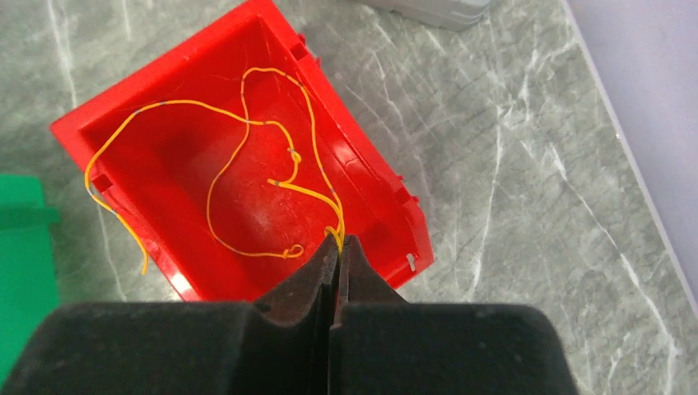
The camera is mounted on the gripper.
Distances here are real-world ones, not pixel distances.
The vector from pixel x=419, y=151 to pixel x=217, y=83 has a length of 14 cm.
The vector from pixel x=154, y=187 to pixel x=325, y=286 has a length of 16 cm.
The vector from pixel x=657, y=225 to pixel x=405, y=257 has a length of 23 cm.
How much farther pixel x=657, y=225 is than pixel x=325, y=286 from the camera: 21 cm.
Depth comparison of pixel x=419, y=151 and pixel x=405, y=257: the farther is pixel x=419, y=151.
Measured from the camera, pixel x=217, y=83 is 20 cm away.
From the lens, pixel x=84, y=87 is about 23 cm away.
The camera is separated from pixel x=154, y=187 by 20 cm.
